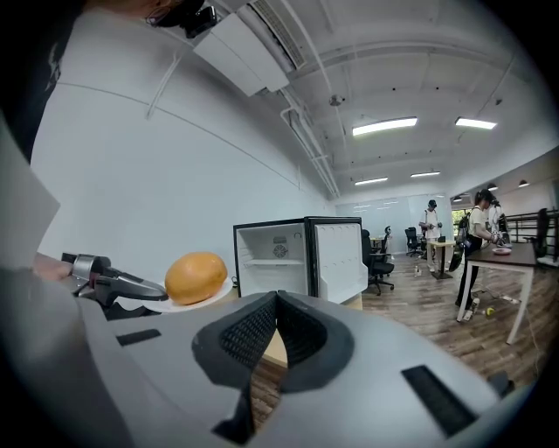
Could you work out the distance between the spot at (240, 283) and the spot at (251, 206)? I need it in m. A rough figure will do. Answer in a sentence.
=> The segment joining the spot at (240, 283) and the spot at (251, 206) has a length of 0.9 metres.
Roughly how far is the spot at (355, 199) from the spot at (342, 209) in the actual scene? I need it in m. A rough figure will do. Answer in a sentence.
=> The actual distance between the spot at (355, 199) and the spot at (342, 209) is close to 0.6 metres.
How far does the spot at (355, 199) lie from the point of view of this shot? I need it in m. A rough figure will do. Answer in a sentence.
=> From where the picture was taken, the spot at (355, 199) is about 4.3 metres away.
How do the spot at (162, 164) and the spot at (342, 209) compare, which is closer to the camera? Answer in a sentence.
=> Of the spot at (342, 209) and the spot at (162, 164), the one nearer the lens is the spot at (162, 164).
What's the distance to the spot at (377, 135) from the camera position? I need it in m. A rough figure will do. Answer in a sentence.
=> The estimated depth of the spot at (377, 135) from the camera is 2.5 metres.
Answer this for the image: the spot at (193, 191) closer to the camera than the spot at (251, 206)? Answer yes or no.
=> yes
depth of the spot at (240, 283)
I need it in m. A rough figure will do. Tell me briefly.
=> The spot at (240, 283) is at a depth of 0.7 metres.
